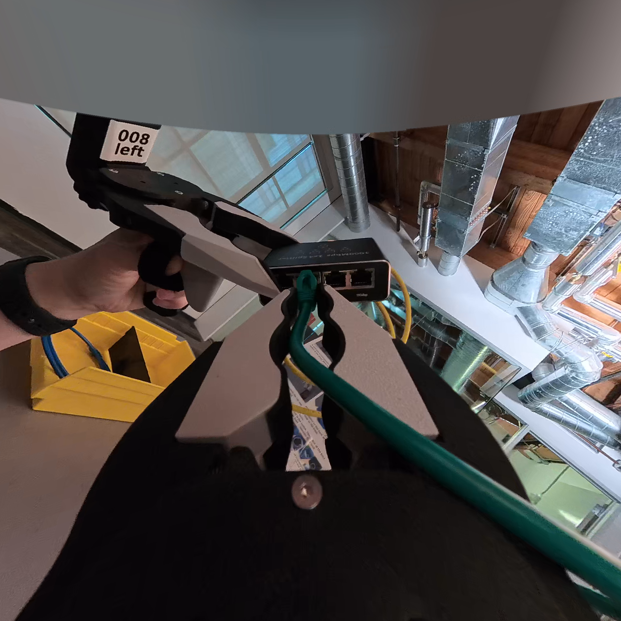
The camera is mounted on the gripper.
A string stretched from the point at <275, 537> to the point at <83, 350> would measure 26.0 in.
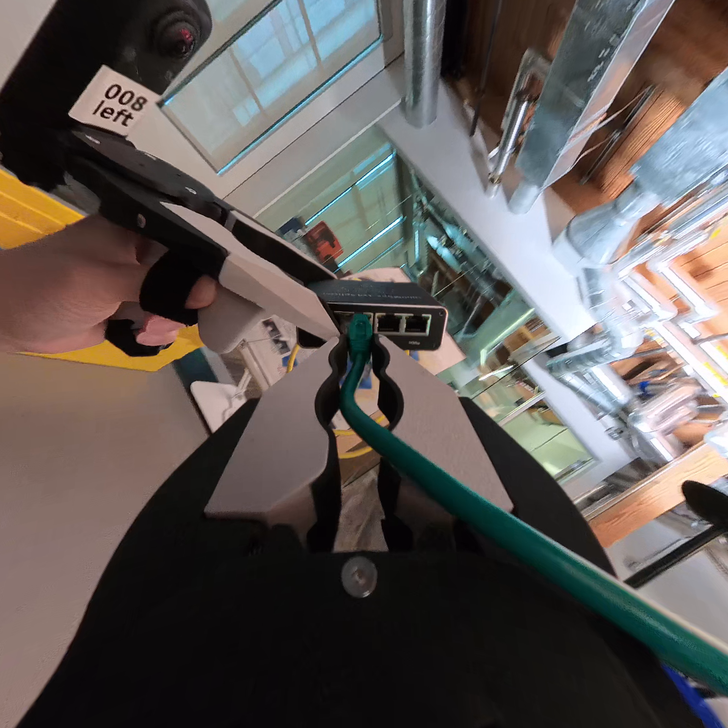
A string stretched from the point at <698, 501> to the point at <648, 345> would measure 83.4 in.
